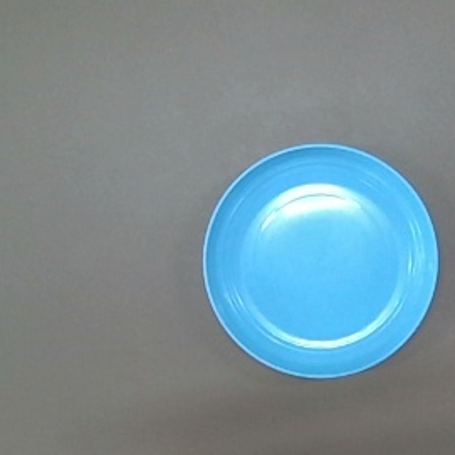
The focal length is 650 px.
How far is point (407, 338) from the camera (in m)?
0.550
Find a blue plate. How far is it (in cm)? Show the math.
Position in the image: (323, 261)
Edge pixels: (203, 261), (437, 261)
Span in pixels = 437 − 203 = 234 px
Actual span ≈ 19.6 cm
Depth = focal length × actual span / span in pixels = 650 × 19.6 / 234 = 54.4 cm
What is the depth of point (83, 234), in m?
0.568
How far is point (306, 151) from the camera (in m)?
0.538
